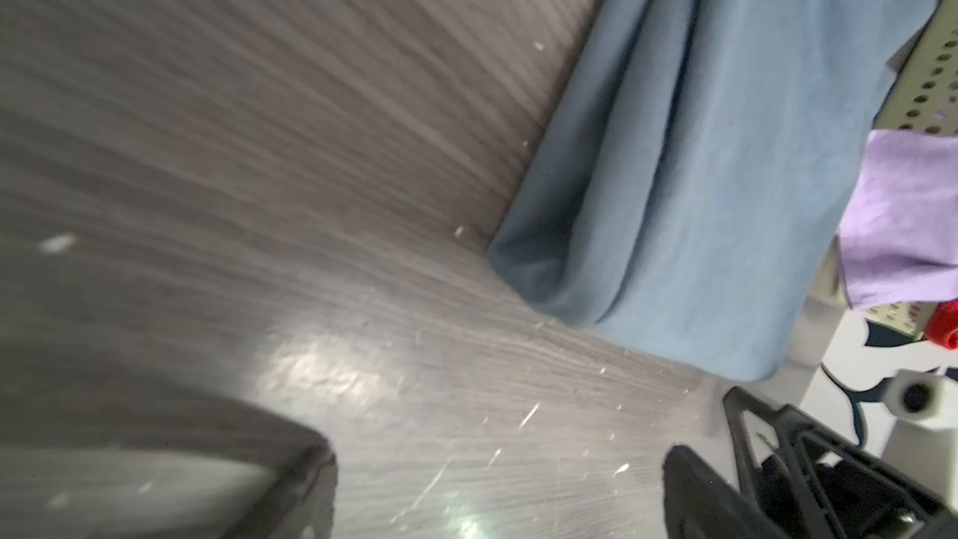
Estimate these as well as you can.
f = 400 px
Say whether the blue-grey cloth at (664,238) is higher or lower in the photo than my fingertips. Higher
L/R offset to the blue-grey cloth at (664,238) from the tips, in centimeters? Right 5.0 centimetres
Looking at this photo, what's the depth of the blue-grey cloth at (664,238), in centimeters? 11.3 centimetres
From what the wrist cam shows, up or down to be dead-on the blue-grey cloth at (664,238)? Up
